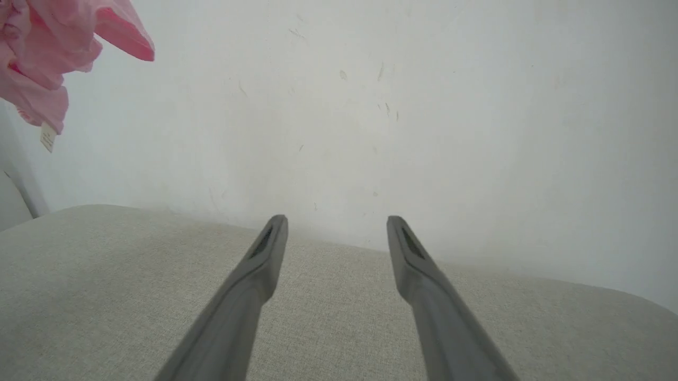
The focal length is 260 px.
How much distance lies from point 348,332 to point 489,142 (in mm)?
385

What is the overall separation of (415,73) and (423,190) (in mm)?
205

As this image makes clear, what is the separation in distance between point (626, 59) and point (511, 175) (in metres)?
0.219

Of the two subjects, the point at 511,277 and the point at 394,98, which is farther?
the point at 394,98

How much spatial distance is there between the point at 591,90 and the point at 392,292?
16.67 inches

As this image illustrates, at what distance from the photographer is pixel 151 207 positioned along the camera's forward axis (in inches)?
28.07

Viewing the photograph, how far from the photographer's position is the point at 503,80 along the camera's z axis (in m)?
0.400

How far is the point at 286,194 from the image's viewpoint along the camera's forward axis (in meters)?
0.583

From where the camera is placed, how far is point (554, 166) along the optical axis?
427 mm

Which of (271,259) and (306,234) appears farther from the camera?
(306,234)

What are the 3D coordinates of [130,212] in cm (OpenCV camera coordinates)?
(-42.8, 0.5, 52.2)

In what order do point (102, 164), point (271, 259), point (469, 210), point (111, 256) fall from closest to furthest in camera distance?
point (271, 259)
point (111, 256)
point (469, 210)
point (102, 164)

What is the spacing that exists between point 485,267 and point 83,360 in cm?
60.6

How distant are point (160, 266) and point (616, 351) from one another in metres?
0.541

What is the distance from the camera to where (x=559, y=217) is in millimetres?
455

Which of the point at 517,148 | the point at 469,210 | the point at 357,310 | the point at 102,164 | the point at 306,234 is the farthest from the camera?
the point at 102,164

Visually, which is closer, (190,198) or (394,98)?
(394,98)

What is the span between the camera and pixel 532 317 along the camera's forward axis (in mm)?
298

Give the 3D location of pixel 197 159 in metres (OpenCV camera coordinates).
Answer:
(-0.335, -0.121, 0.610)

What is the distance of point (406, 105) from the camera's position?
45.1 cm

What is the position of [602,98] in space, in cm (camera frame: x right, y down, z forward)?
(39.5, -16.8, 37.4)

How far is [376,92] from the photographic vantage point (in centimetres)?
45.5

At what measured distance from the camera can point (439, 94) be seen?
1.413 ft
